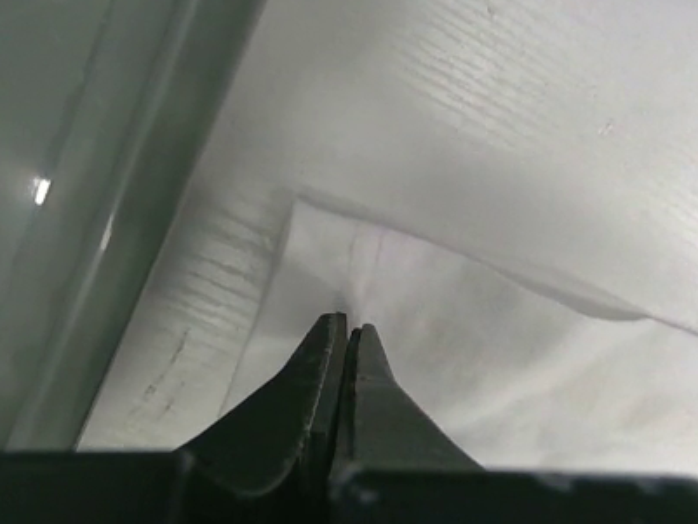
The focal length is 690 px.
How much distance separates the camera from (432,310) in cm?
15.7

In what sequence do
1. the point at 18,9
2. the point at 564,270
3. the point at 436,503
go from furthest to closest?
the point at 564,270
the point at 18,9
the point at 436,503

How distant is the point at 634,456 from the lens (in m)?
0.171

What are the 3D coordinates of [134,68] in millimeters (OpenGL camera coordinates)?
(-43, 39, -138)

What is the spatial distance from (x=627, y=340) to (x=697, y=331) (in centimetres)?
1.7

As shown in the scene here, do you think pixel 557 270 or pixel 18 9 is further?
pixel 557 270

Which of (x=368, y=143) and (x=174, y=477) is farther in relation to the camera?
(x=368, y=143)

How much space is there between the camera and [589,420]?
0.167 metres

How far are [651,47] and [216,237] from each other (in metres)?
0.100

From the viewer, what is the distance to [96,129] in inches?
5.59

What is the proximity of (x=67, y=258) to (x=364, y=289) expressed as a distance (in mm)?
66

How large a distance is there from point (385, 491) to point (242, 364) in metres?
0.133

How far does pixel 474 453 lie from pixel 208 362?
0.069 meters

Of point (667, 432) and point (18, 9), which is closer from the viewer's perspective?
point (18, 9)

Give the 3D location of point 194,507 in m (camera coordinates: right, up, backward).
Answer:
(-0.009, -0.014, -0.039)

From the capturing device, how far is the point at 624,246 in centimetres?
15.1

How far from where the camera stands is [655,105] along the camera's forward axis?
0.140 metres

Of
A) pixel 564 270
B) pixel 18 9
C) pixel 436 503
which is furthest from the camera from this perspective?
pixel 564 270

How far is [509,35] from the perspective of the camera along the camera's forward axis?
13.6 cm

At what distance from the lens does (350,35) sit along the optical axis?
0.136 m

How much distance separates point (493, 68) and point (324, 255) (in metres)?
0.053

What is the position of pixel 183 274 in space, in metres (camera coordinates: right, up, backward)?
(-0.037, -0.003, -0.154)

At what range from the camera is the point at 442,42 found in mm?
137
